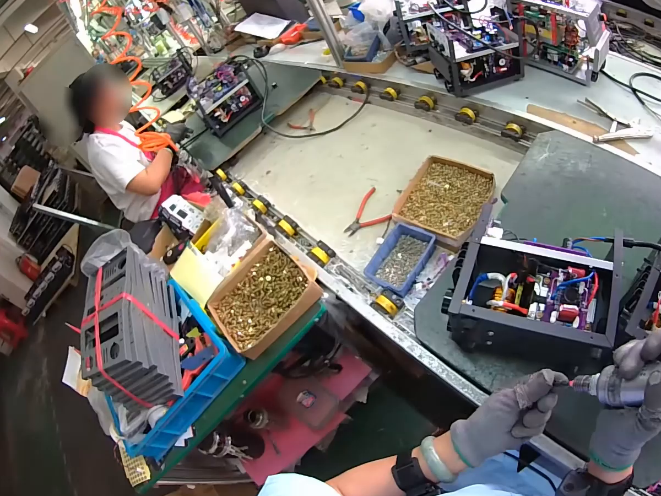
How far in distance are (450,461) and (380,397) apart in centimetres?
102.3

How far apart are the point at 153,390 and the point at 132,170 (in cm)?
82.9

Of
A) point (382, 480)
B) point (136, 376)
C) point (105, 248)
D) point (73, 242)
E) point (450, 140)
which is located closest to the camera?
point (382, 480)

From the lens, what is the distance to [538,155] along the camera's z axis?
63.5 cm

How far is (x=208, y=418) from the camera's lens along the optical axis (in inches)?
24.63

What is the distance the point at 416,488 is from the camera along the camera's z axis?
0.32m

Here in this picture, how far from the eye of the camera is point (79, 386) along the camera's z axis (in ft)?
2.38

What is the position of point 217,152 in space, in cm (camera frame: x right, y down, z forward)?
(-42.3, -34.8, 117.4)

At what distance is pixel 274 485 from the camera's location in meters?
0.30

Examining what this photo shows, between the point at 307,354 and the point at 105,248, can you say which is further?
the point at 307,354

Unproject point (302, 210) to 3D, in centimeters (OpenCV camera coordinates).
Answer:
(-7.9, -10.6, 95.3)

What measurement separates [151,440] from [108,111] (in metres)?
1.18

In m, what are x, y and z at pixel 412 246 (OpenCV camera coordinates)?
(0.182, -0.003, 0.737)

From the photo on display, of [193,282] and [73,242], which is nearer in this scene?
[193,282]

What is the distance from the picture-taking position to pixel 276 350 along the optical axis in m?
0.66

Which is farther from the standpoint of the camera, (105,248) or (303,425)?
(303,425)

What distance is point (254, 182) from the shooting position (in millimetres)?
1112

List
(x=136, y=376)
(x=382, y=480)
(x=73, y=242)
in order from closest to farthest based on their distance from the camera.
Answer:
(x=382, y=480), (x=136, y=376), (x=73, y=242)

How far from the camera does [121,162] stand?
101.1 centimetres

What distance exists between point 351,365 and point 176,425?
556mm

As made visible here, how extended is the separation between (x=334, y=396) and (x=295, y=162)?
73.3 centimetres

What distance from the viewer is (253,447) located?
2.851 feet

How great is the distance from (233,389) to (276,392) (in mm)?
291
